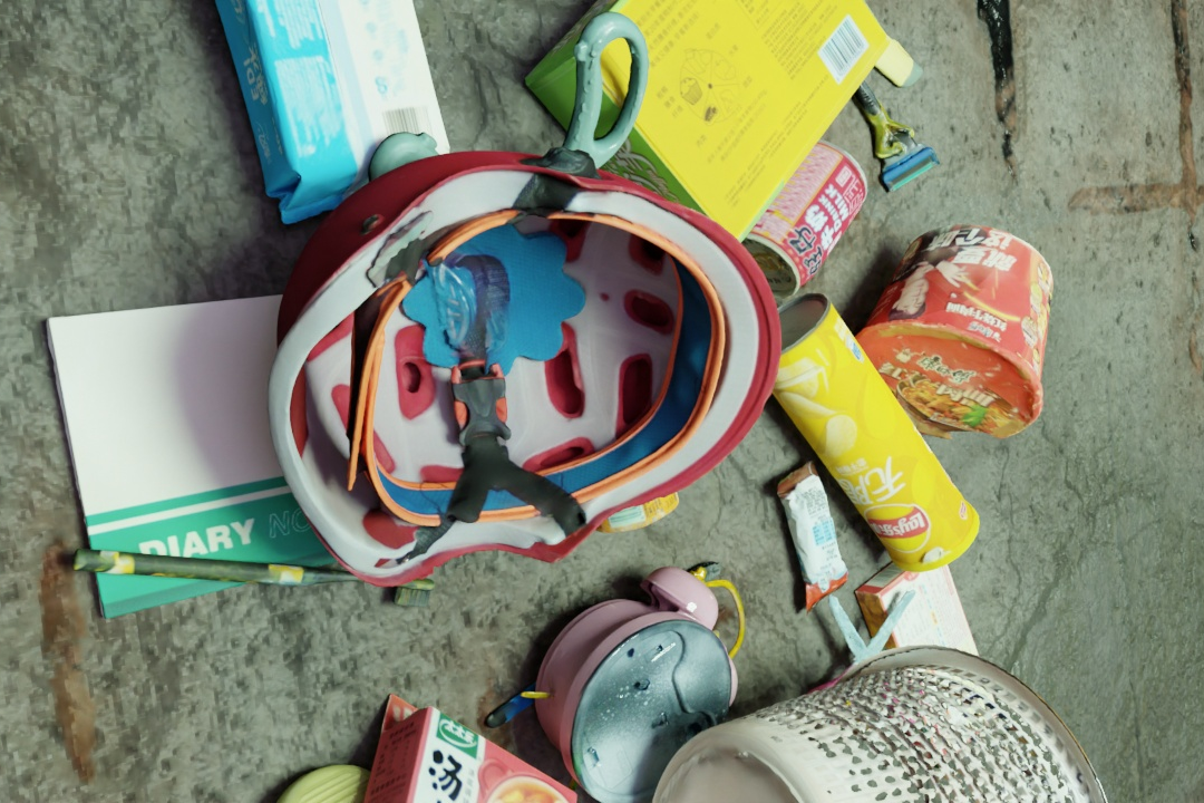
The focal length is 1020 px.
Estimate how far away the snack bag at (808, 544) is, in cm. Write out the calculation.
Opposite edges: (796, 468), (828, 594)
True size across the line of sight ≈ 9.3 cm
Size in the image = sqrt((828 - 796)^2 + (594 - 468)^2) = 130 px
Distance = focal length * true size / size in the image = 1020 * 9.3 / 130 = 73.0 cm
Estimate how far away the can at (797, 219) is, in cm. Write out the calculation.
Opposite edges: (852, 157), (766, 278)
True size across the line of sight ≈ 10.1 cm
Size in the image = sqrt((852 - 766)^2 + (278 - 157)^2) = 148 px
Distance = focal length * true size / size in the image = 1020 * 10.1 / 148 = 69.6 cm
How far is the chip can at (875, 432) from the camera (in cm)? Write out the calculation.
Opposite edges: (778, 309), (954, 561)
True size across the line of sight ≈ 21.8 cm
Size in the image = sqrt((954 - 778)^2 + (561 - 309)^2) = 307 px
Distance = focal length * true size / size in the image = 1020 * 21.8 / 307 = 72.4 cm
